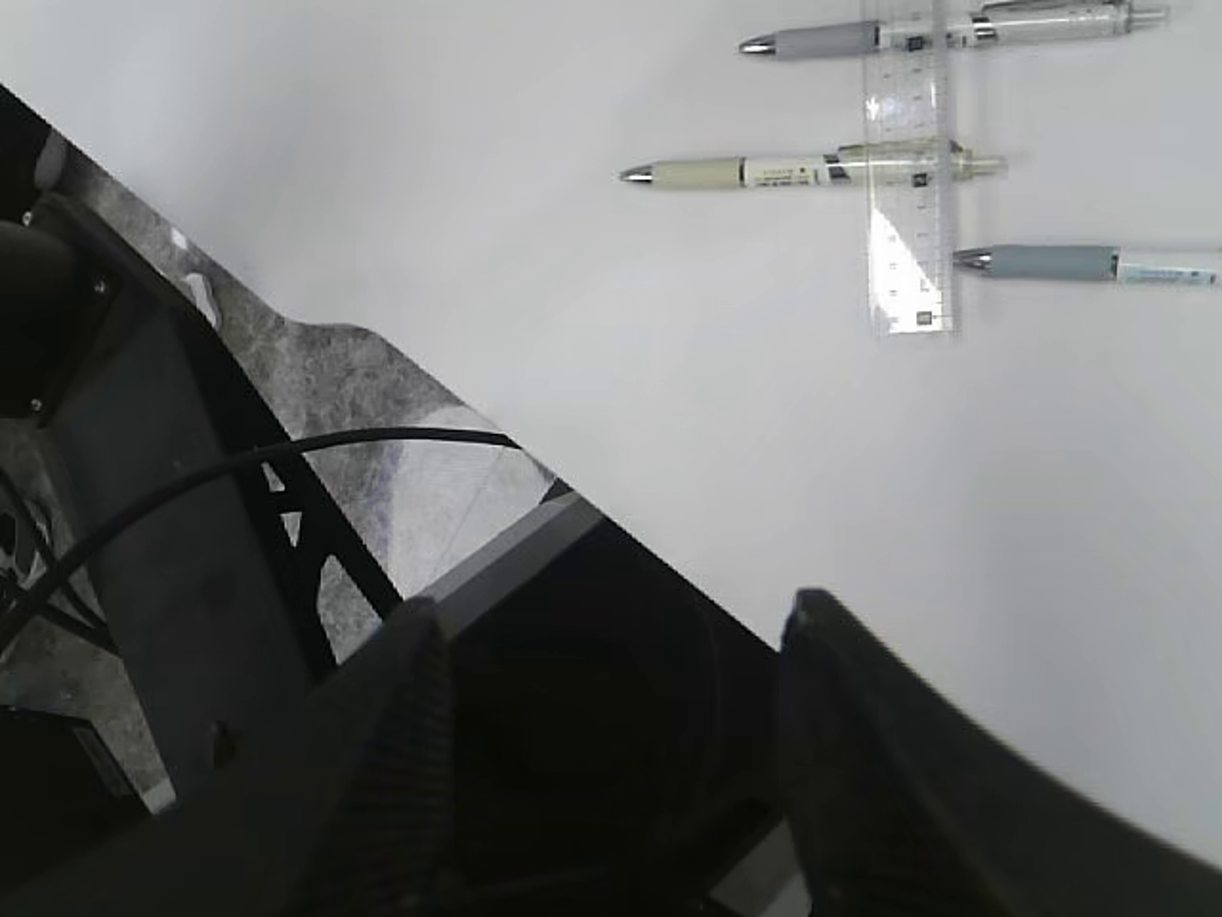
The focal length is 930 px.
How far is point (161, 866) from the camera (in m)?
0.07
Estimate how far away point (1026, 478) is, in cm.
33.7
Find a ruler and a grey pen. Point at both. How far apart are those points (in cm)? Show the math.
Ruler: pixel (909, 243), depth ≈ 34.6 cm
Grey pen: pixel (1003, 262), depth ≈ 33.4 cm
Difference in the image plane ≈ 3.1 cm
Depth difference = 34.6 - 33.4 = 1.2 cm
Total distance = √(difference in the image plane² + depth difference²) = √(3.1² + 1.2²) = 3.3 cm
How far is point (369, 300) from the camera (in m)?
0.46
